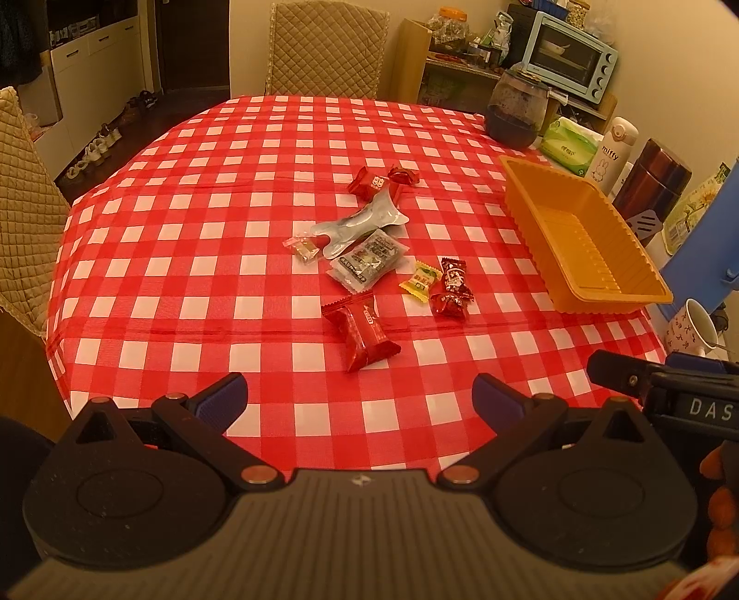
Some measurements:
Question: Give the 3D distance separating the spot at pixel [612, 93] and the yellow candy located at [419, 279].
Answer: 1502 mm

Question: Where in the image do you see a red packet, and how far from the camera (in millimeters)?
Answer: [363, 334], 284 mm

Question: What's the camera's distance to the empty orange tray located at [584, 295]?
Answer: 296 mm

